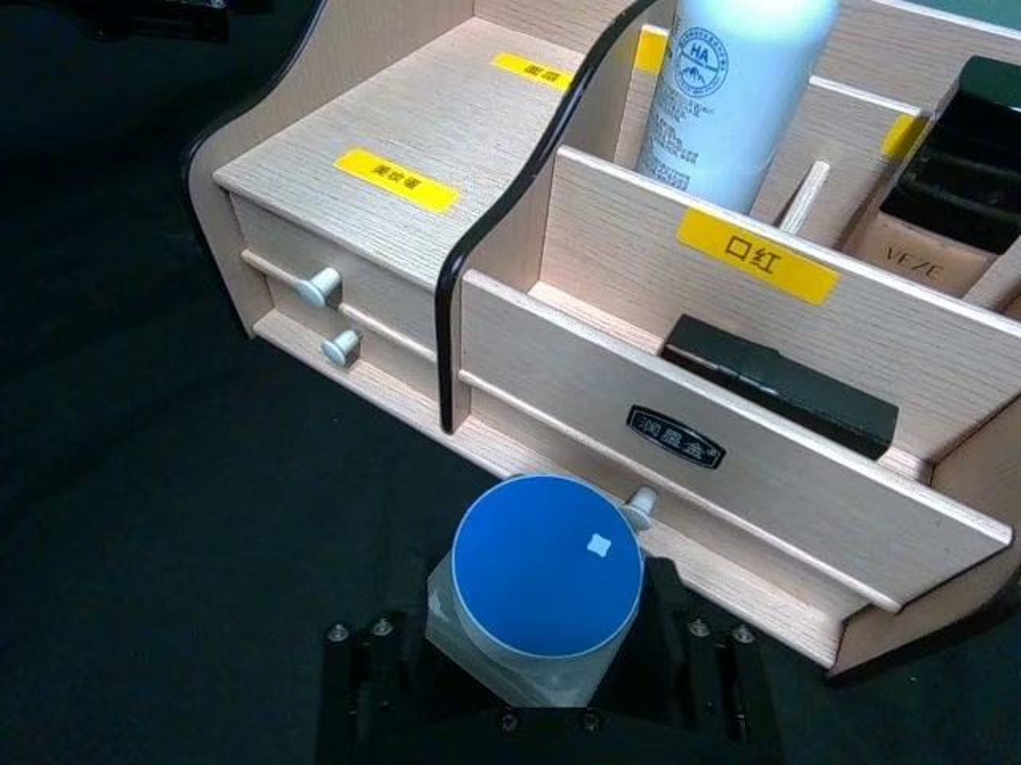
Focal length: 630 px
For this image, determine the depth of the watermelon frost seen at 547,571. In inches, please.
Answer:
6.8 inches
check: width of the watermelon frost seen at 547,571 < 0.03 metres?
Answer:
No
